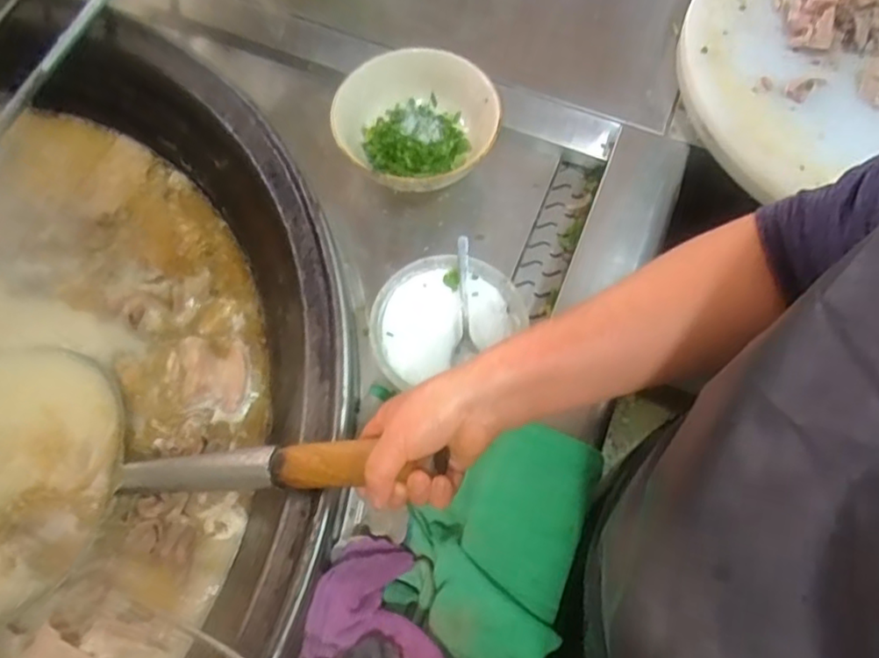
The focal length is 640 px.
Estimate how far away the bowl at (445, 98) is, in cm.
66.8
